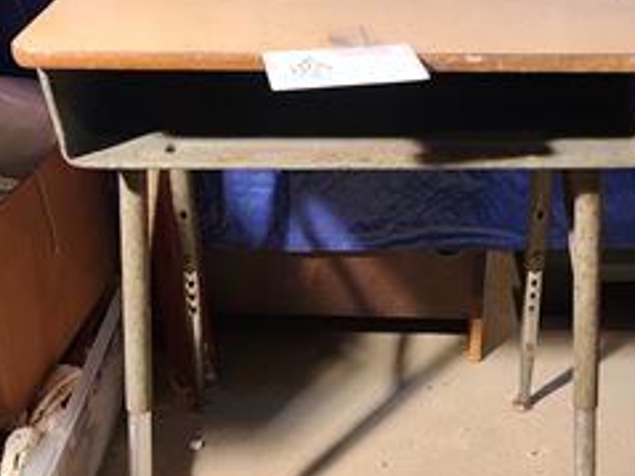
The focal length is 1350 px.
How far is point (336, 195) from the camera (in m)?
1.773
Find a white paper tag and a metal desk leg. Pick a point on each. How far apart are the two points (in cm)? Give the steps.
White paper tag: at (341, 67), depth ≈ 110.8 cm
Metal desk leg: at (136, 373), depth ≈ 135.4 cm
Offset across the image ≈ 33.4 cm
Depth offset = 135.4 - 110.8 = 24.6 cm
Total distance = √(offset across the image² + depth offset²) = √(33.4² + 24.6²) = 41.5 cm
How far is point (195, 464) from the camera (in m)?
1.694
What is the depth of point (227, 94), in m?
1.353
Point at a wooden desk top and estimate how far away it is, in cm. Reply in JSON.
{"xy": [360, 9], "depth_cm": 124.4}
